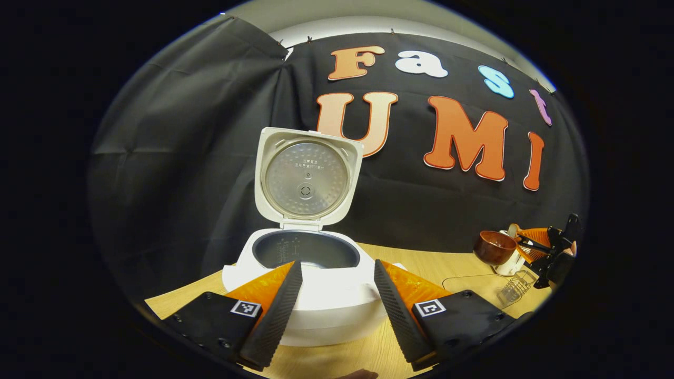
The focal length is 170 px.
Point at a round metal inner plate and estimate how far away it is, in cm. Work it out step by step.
Pixel: (307, 174)
Edges: (266, 187), (347, 170)
Size in pixels = sqrt((347 - 266)**2 + (187 - 170)**2) = 83 px
True size ~ 19.3 cm
Distance from the camera = focal length * true size / size in pixels = 170 * 19.3 / 83 = 39.5 cm
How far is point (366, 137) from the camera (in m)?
0.57
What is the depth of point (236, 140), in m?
0.60
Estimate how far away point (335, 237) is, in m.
0.38
